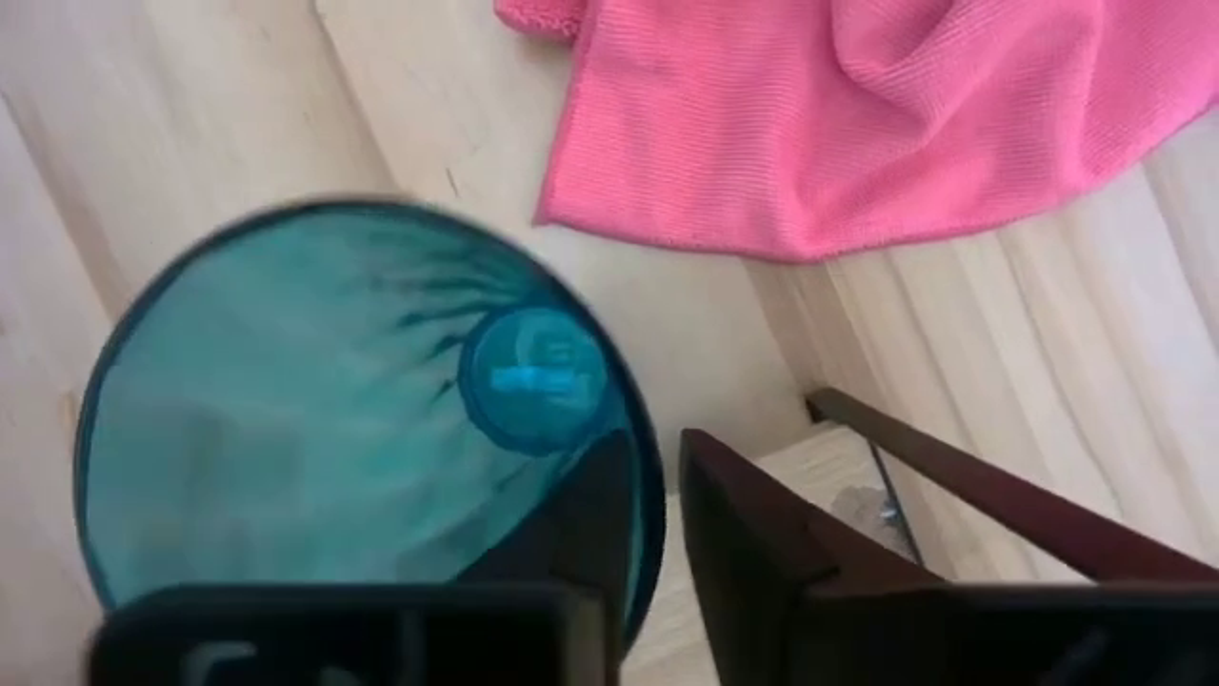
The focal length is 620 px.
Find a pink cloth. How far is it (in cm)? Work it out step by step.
Pixel: (793, 130)
Edges: (560, 130), (1174, 130)
Span in pixels = 1174 - 560 = 614 px
True span ~ 22.0 cm
Distance from the camera = focal length * true span / span in pixels = 620 * 22.0 / 614 = 22.2 cm
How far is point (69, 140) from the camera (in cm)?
25.5
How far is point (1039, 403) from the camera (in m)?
0.236
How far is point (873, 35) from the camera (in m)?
0.204
